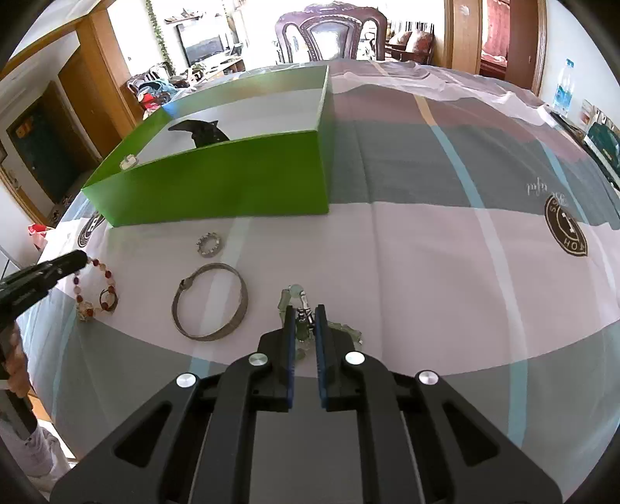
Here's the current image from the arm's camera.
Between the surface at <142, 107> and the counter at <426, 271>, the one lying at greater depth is the surface at <142, 107>.
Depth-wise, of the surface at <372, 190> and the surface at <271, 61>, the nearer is the surface at <372, 190>.
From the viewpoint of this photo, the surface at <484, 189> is 181 mm away.
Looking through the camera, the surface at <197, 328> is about 149 mm away.
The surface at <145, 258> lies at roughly 195 mm from the camera.
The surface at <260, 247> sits 180 mm from the camera.
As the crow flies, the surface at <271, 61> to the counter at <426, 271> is 5209 mm.
